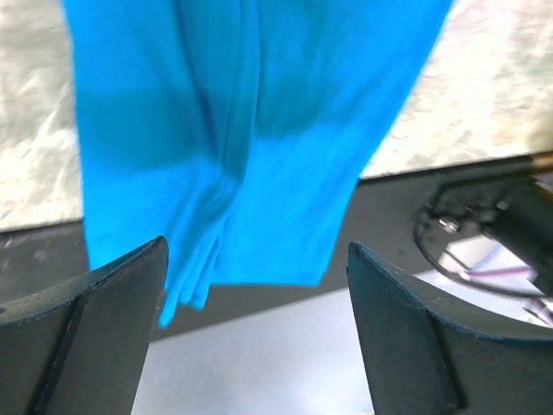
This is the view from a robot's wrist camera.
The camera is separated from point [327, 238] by 276 mm.
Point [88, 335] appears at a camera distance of 87 mm.
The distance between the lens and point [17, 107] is 154 mm.
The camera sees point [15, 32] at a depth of 138 mm.
